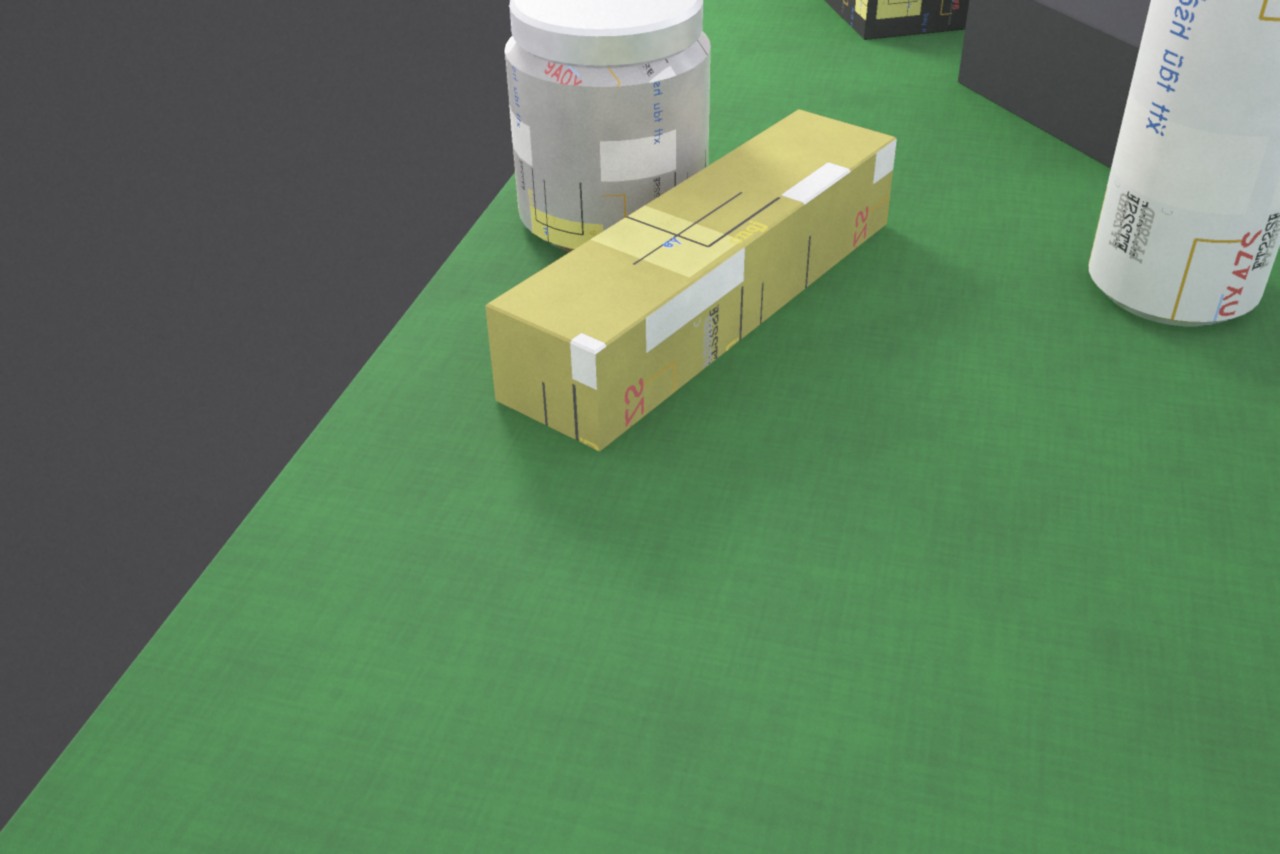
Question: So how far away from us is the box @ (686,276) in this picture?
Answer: 16.7 inches.

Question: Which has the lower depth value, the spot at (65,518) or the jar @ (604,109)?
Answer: The jar @ (604,109).

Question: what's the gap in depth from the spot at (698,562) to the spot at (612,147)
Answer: 4.2 inches.

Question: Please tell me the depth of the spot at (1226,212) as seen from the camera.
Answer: 17.0 inches.

